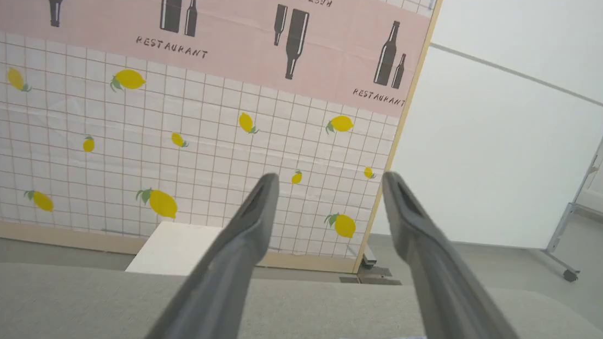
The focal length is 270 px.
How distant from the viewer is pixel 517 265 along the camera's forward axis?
1.29 metres

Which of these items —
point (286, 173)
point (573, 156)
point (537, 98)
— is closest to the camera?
point (286, 173)

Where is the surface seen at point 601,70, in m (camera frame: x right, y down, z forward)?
(1.323, -0.438, 1.029)

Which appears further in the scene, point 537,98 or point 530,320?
point 537,98

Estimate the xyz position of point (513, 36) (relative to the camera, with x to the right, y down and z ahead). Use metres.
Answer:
(0.808, -0.511, 0.938)

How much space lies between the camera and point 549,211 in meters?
1.27

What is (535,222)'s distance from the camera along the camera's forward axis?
1278 mm

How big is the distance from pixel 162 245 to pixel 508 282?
1.40 meters

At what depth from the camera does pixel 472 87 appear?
39.08 inches

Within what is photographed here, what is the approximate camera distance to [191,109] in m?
0.75

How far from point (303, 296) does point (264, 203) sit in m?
0.34

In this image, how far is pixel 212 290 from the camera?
6.4cm

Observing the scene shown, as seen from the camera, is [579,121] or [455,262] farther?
[579,121]

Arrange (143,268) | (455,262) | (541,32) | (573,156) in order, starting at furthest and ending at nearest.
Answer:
(573,156)
(541,32)
(143,268)
(455,262)

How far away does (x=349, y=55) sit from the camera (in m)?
0.74

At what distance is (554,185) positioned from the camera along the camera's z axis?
1.21m

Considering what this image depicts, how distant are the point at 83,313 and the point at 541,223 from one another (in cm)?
178.9

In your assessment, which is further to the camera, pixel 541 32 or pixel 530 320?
pixel 541 32

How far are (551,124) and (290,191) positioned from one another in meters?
1.21

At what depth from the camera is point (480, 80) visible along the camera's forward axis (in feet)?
3.24

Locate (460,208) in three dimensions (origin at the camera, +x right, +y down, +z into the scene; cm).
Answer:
(73.1, 18.0, 118.9)

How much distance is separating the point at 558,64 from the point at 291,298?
139.0 cm

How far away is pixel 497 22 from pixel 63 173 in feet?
4.95
